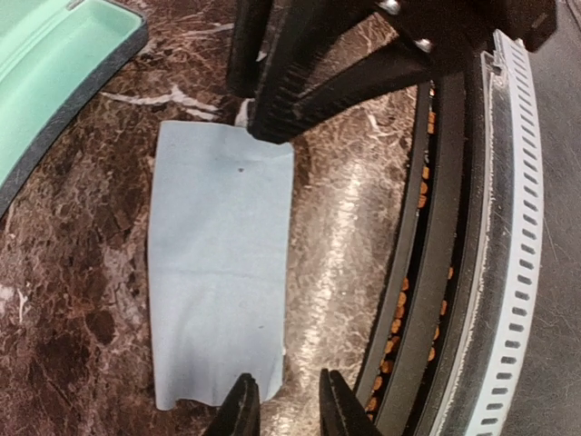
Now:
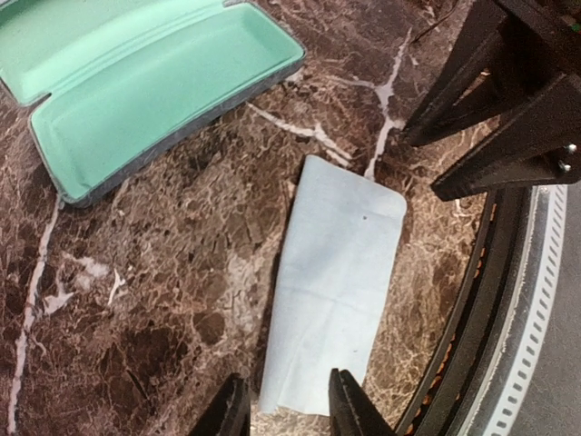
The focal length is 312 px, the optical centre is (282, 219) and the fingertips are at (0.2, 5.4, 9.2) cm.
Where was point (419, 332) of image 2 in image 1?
[350, 289]
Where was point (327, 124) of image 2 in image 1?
[185, 83]
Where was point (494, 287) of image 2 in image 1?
[452, 213]
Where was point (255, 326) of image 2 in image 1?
[142, 317]
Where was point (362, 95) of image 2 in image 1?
[226, 39]
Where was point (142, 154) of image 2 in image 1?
[9, 177]
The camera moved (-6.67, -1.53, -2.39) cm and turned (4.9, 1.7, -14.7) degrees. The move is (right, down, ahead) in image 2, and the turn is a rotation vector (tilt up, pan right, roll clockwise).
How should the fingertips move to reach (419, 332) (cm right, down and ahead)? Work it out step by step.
Same point in image 1: (350, 289)
Lens distortion: too large to triangulate
Depth ≈ 17.0 cm
Right of the camera ≈ 8.4 cm
Down from the camera ≈ 7.0 cm
From the fingertips = (right, down, depth) − fingertips = (8.4, 7.0, 17.0) − (0.2, 5.4, 9.2) = (8.2, 1.6, 7.8) cm
Would the fingertips close on that exact spot? no
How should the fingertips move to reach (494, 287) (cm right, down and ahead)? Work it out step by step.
Same point in image 1: (452, 213)
Lens distortion: too large to triangulate
Depth ≈ 19.2 cm
Right of the camera ≈ 15.8 cm
Down from the camera ≈ 5.1 cm
From the fingertips = (right, down, depth) − fingertips = (15.8, 5.1, 19.2) − (0.2, 5.4, 9.2) = (15.6, -0.3, 10.0) cm
Would the fingertips close on that exact spot? no
